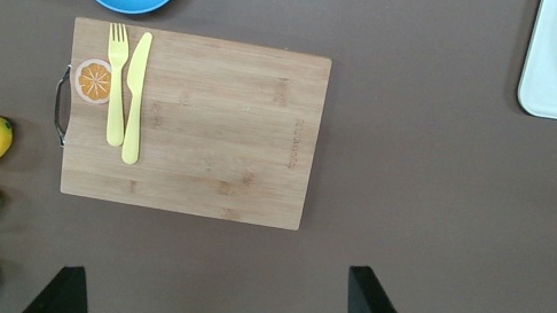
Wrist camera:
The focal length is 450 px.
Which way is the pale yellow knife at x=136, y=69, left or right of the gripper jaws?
Left.
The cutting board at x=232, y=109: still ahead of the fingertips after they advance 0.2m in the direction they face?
Yes.
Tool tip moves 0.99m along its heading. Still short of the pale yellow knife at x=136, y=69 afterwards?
No.
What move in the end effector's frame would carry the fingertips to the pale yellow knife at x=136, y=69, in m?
Left: 0.130m; up: 0.076m; forward: 0.410m.
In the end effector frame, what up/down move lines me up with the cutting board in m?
Up: 0.024m.
